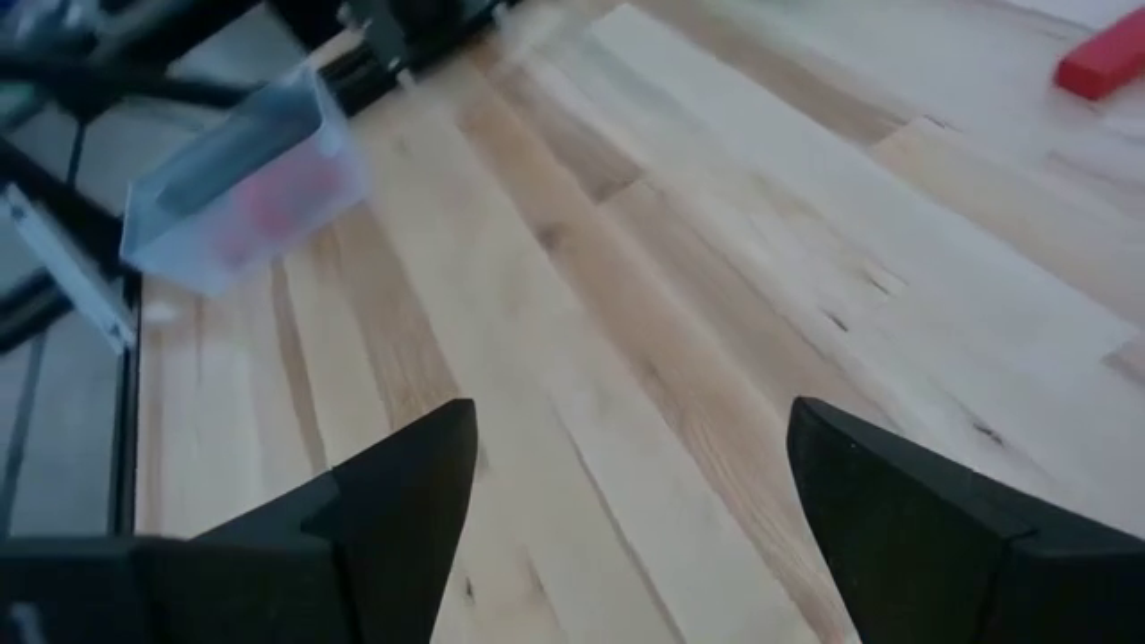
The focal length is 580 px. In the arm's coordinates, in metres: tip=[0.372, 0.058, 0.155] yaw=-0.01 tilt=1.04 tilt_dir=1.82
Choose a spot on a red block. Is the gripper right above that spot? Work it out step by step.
Red block: at (1102, 63)
Where the gripper would land: (768, 591)
Offset right in the image ≈ 0.202 m
Offset up in the image ≈ 0.217 m
Image right, in the arm's axes = (cos(yaw), sin(yaw)) = (cos(-0.01), sin(-0.01)) = (1.000, -0.010)
Image up, in the arm's axes = (-sin(yaw), cos(yaw)) = (0.010, 1.000)
Move = offset right × image right + offset up × image up = 0.202 × (1.000, -0.010) + 0.217 × (0.010, 1.000) = (0.204, 0.215) m
Goal = tip + move = (0.372, 0.058) + (0.204, 0.215) = (0.576, 0.273) m
Length of the move = √(0.204² + 0.215²) = 0.296 m
Lined up (within 0.02 m)? 0.296 ≥ 0.02, so no
